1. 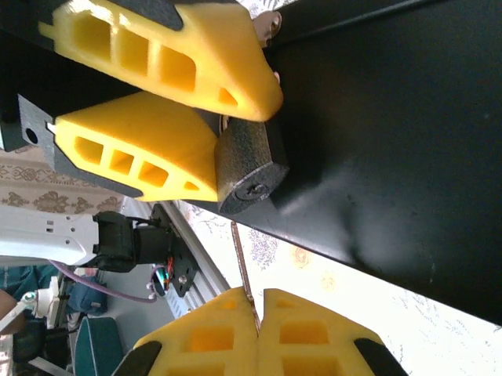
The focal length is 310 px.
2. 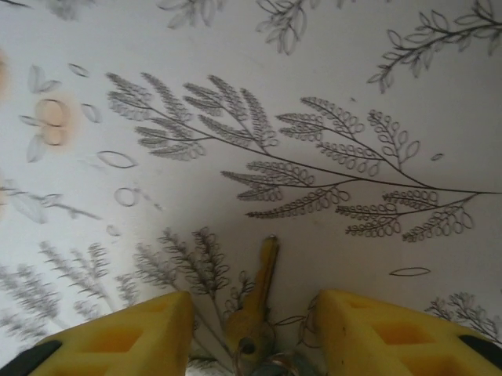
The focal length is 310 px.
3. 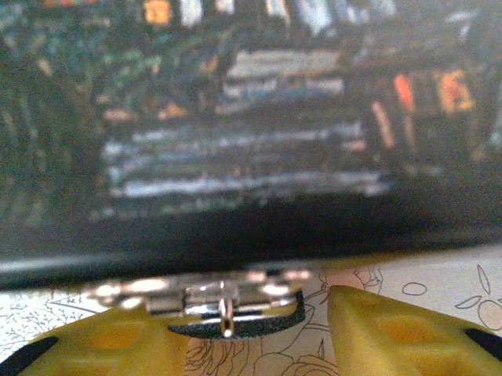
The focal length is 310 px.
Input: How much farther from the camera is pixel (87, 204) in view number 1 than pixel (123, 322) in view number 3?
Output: 69.3 cm
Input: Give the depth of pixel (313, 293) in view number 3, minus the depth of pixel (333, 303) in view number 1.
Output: -18.5 cm
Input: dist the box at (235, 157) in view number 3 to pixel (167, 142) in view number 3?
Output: 1.0 cm
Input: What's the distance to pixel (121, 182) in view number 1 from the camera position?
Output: 11.5 cm
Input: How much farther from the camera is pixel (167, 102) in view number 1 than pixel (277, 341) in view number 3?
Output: 3.1 cm
